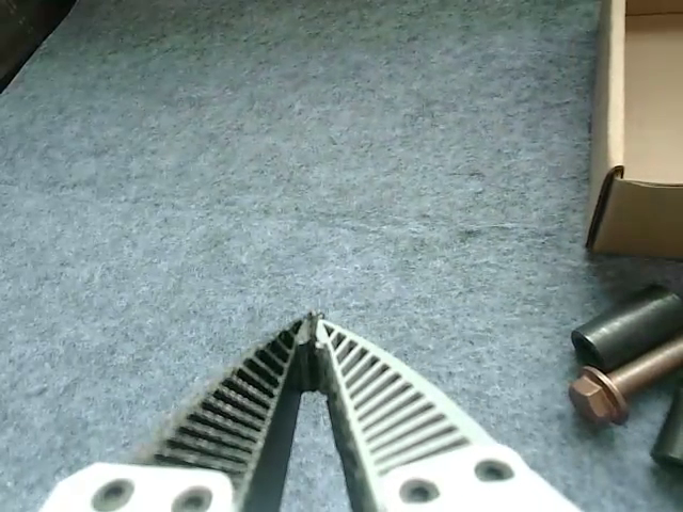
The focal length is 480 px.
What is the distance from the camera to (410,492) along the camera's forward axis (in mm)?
74

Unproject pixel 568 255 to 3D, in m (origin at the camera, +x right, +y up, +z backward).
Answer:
(0.094, 0.000, -0.199)

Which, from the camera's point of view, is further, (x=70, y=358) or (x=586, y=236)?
(x=70, y=358)

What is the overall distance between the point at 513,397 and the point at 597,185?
0.277 feet

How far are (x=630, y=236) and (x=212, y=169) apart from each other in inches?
8.68

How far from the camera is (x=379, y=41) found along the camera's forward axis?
312 mm

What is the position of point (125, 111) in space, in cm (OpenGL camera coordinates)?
(-15.7, 10.5, -35.2)

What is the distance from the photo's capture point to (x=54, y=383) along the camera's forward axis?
0.239 m

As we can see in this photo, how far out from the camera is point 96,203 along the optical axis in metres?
0.305

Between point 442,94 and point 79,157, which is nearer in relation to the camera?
point 442,94

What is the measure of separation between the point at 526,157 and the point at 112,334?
22.2cm

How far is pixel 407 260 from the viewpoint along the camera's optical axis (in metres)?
0.219

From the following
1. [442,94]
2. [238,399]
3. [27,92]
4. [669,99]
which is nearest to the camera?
[238,399]

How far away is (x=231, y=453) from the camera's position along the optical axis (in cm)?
8.4

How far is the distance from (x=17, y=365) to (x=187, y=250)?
10.5 centimetres

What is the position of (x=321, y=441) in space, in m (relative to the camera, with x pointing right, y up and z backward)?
(-0.007, -0.072, -0.187)

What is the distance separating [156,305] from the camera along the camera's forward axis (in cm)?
24.7

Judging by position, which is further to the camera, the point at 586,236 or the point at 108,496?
the point at 586,236

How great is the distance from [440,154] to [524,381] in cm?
12.1

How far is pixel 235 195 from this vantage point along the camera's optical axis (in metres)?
0.274

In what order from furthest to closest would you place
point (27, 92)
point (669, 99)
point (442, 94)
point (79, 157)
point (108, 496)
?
point (27, 92)
point (79, 157)
point (442, 94)
point (669, 99)
point (108, 496)

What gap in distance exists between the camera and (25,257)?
296mm

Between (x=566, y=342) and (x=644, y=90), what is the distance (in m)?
0.135
